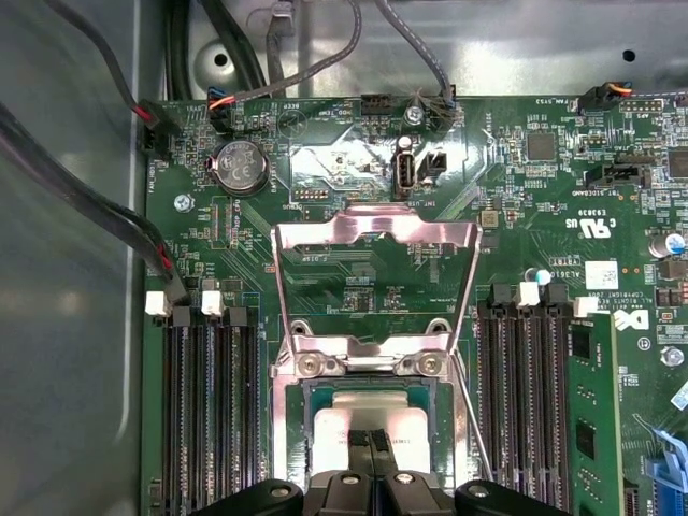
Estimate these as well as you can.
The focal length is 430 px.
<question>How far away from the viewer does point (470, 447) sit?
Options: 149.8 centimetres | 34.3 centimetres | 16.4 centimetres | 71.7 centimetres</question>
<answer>16.4 centimetres</answer>
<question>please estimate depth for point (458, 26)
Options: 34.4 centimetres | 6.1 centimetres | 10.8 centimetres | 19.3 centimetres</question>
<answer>19.3 centimetres</answer>
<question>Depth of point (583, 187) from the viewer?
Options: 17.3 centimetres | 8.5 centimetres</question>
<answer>17.3 centimetres</answer>
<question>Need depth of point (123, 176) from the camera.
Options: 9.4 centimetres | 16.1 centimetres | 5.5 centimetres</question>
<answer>16.1 centimetres</answer>
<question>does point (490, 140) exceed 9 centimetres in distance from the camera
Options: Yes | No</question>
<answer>Yes</answer>
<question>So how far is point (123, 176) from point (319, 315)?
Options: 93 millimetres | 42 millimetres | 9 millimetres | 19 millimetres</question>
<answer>93 millimetres</answer>
